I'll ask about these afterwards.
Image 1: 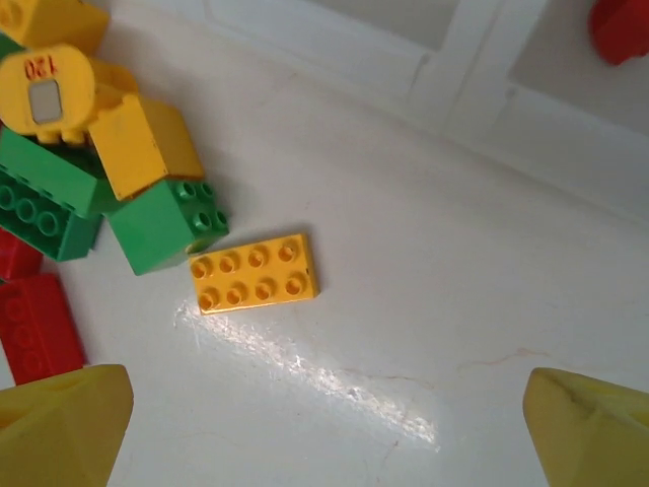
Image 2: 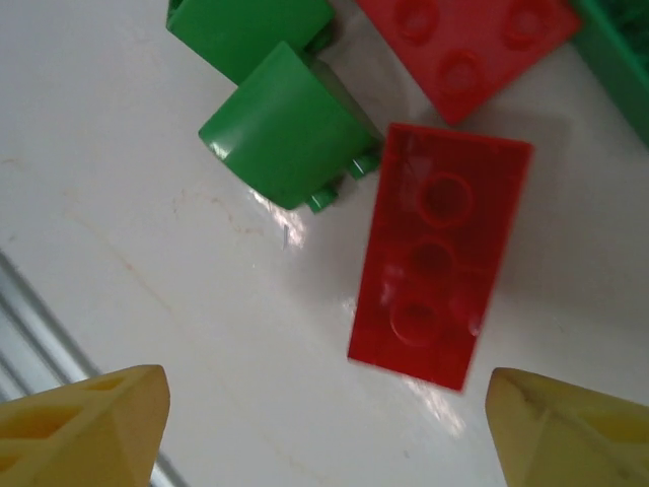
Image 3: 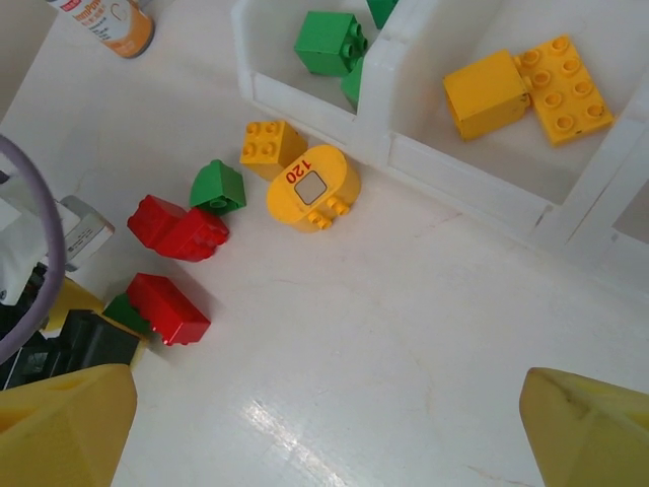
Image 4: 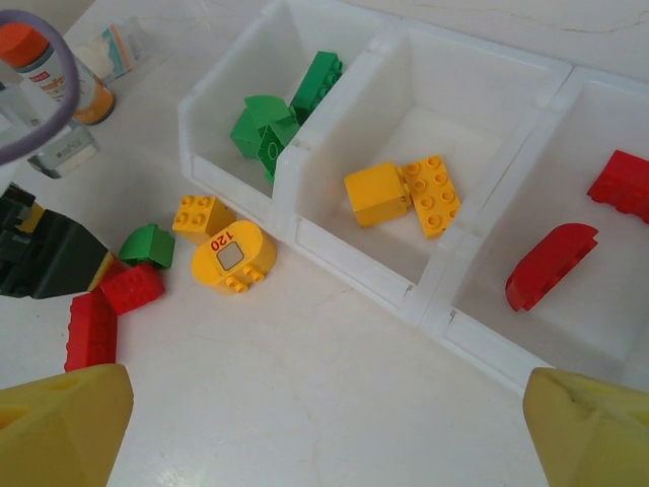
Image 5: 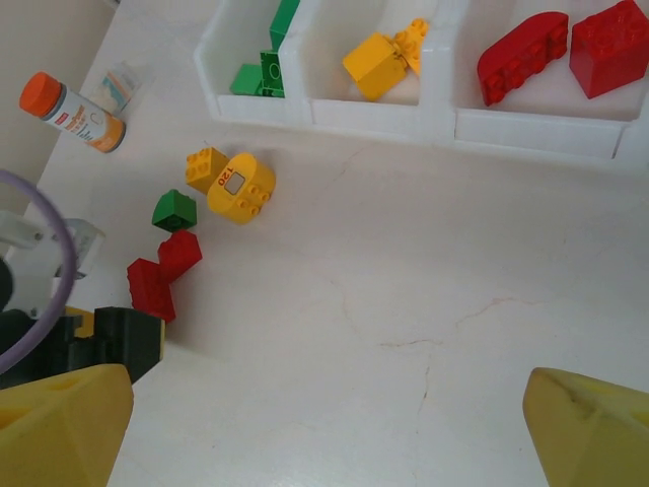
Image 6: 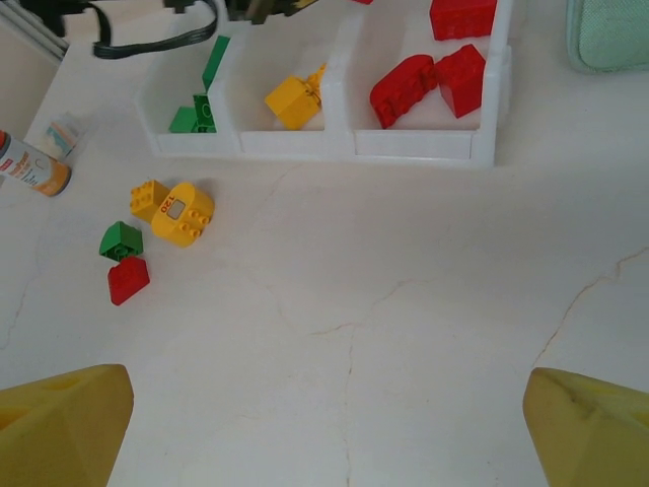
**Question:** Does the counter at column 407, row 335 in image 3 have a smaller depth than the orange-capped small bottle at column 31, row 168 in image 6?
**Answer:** Yes.

